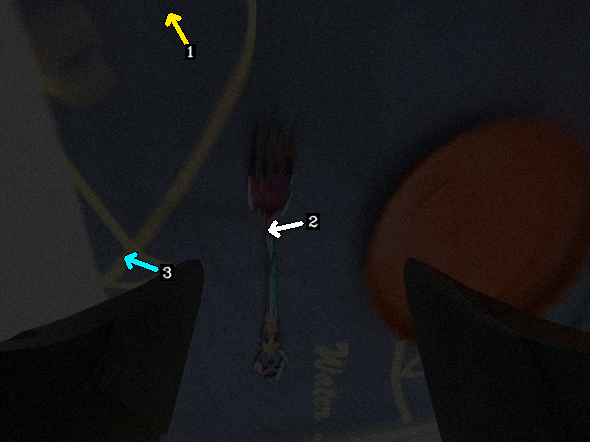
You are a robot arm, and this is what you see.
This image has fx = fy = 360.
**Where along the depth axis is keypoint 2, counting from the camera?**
Around 226 mm.

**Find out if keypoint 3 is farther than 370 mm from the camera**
No.

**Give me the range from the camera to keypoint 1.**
Around 170 mm.

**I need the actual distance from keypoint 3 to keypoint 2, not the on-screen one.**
Around 88 mm.

